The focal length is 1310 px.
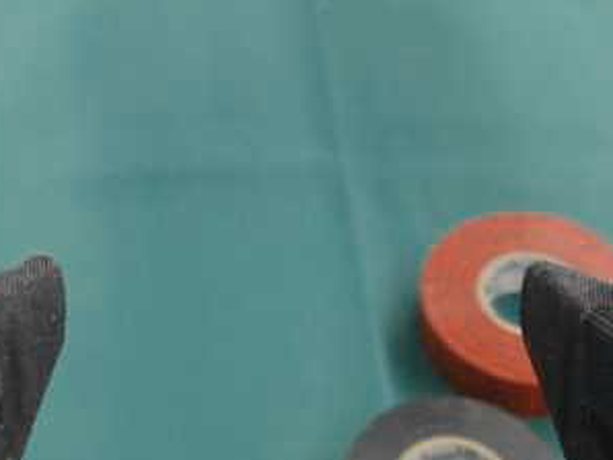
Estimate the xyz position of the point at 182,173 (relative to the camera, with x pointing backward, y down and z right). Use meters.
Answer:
(-0.490, -0.021, -0.047)

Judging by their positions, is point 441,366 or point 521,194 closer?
point 441,366

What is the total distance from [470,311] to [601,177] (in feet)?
0.335

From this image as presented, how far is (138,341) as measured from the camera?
438mm

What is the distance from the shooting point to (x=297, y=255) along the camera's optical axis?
46.6 centimetres

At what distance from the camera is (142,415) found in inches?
16.45

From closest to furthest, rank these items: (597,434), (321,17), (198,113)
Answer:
(597,434)
(198,113)
(321,17)

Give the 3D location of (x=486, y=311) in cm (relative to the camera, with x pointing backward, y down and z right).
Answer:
(-42.9, 2.7, 5.9)

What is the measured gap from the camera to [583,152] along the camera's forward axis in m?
0.506

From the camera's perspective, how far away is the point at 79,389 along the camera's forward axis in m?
0.423

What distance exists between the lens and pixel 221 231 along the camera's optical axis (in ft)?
1.547

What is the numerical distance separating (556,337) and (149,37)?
408 millimetres

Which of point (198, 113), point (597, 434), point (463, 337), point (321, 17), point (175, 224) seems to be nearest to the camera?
point (597, 434)

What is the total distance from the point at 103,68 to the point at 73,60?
0.014 m

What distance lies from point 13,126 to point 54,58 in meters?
0.042

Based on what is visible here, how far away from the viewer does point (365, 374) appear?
0.432m

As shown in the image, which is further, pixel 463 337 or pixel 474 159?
pixel 474 159

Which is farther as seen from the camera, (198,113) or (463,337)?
(198,113)

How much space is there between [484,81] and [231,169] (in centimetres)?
11.4

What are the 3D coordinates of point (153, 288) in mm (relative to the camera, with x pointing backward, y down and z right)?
(-453, 20, -53)

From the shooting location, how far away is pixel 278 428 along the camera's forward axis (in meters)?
0.417

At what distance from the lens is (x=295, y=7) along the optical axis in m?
0.558
